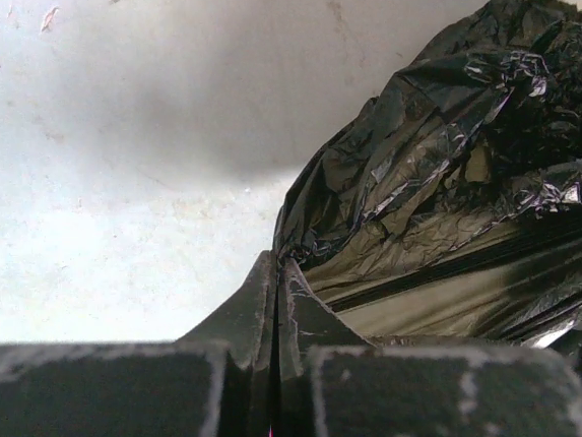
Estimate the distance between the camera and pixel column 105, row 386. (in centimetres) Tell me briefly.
Looks like 3.2 centimetres.

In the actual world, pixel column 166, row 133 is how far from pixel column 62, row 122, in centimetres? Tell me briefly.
roughly 4.1 centimetres

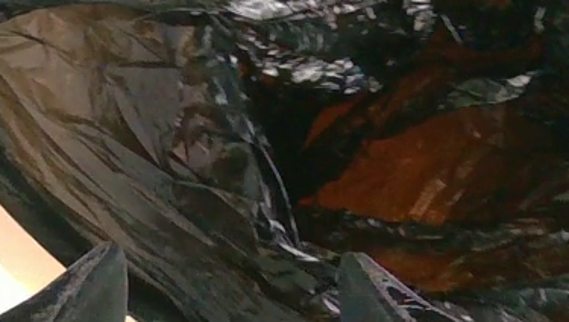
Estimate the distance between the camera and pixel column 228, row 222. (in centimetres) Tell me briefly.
Looks like 14.8 centimetres.

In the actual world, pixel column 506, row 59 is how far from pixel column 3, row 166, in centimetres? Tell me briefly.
roughly 22.2 centimetres

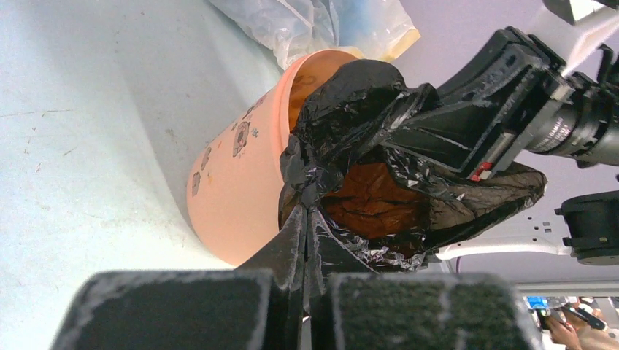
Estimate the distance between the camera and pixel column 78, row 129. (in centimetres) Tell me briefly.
Looks like 36.3 centimetres.

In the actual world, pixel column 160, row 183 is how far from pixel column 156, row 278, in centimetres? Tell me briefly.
roughly 42.0 centimetres

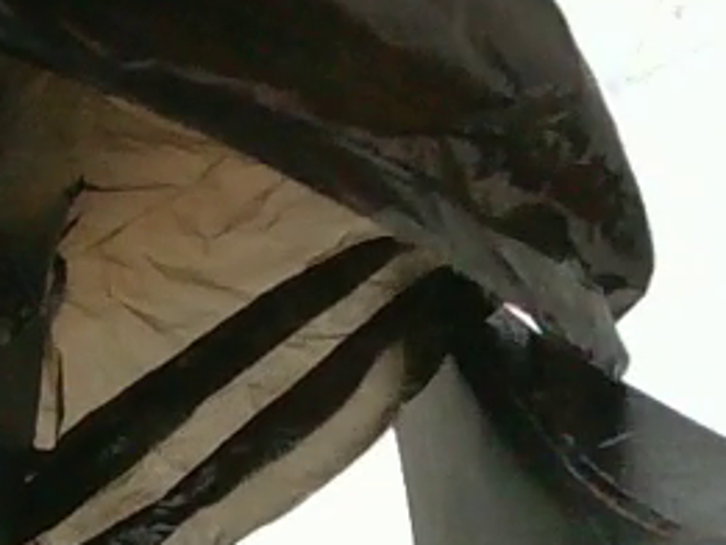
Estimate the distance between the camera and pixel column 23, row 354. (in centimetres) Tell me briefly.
Looks like 12.6 centimetres.

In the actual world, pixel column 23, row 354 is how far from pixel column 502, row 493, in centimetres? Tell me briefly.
roughly 5.7 centimetres

